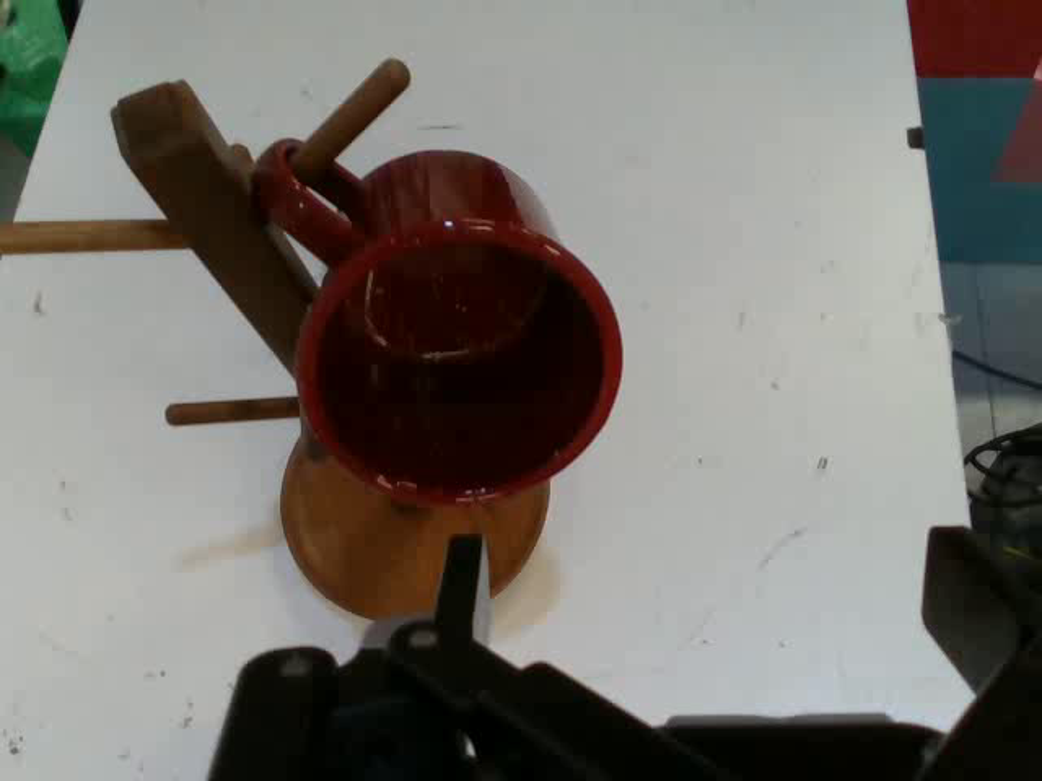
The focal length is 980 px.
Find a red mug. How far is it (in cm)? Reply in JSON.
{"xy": [461, 342], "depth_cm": 39.1}
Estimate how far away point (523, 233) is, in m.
0.280
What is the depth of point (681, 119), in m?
0.636
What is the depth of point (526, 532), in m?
0.517
